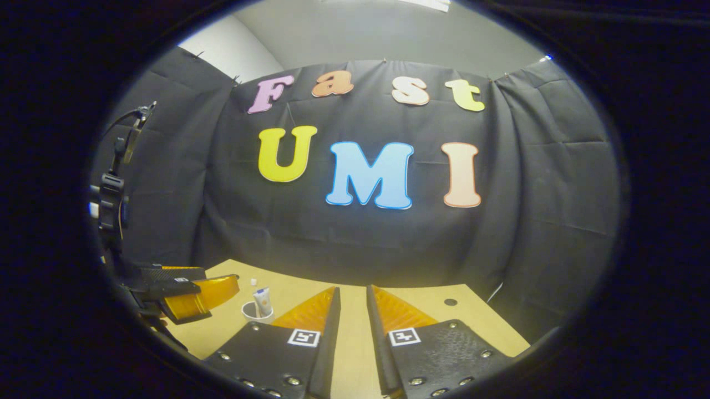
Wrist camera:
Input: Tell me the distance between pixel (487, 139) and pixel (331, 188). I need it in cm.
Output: ~81cm
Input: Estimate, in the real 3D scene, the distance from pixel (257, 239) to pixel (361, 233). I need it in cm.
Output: ~52cm
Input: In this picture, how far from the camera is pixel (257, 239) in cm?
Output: ~78cm
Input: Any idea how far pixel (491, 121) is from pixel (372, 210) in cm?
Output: ~86cm
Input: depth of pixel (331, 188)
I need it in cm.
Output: ~75cm
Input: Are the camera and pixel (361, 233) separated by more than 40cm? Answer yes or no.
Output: yes
